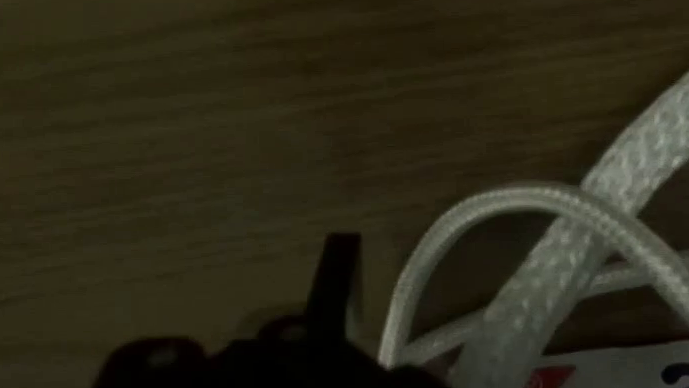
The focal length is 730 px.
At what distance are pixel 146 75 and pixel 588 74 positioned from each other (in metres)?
0.093

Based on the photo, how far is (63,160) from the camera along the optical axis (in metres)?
0.171

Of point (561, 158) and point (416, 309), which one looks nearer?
point (561, 158)

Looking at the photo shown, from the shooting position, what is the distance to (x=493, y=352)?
14.3 centimetres

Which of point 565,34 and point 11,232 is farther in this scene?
point 11,232

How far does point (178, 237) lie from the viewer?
18.5 cm

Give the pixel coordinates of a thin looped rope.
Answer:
[685,286]

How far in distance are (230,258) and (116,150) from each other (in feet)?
0.128

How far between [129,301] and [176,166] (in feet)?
0.154

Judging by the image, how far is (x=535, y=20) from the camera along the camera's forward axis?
14.5 centimetres

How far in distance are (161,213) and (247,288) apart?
0.101 feet

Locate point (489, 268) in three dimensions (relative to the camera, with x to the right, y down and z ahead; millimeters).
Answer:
(37, 19, 186)

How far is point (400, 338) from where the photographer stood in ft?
0.601

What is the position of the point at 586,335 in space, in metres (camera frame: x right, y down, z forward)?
(0.066, 0.039, 0.197)

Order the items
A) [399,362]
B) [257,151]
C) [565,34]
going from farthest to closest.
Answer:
[399,362] > [257,151] > [565,34]

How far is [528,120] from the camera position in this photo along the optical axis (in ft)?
0.526

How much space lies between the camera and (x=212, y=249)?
18.7 cm

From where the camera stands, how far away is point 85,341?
20.9cm
